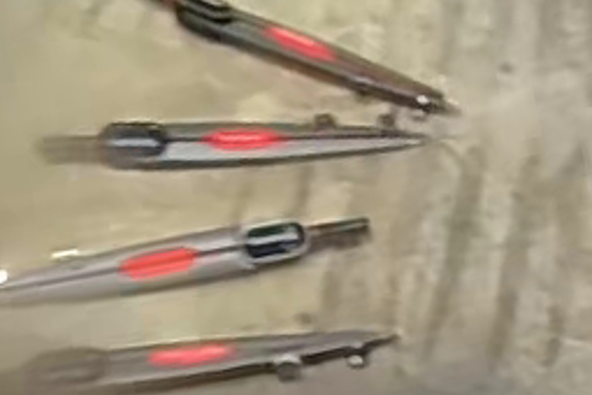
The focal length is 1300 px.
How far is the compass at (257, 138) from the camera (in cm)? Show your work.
Opposite edges: (39, 148), (429, 136)
Actual size ~ 13.9 cm
Apparent size = sqrt((429 - 39)**2 + (148 - 136)**2) = 390 px
Depth = focal length * actual size / apparent size = 1300 * 13.9 / 390 = 46.3 cm
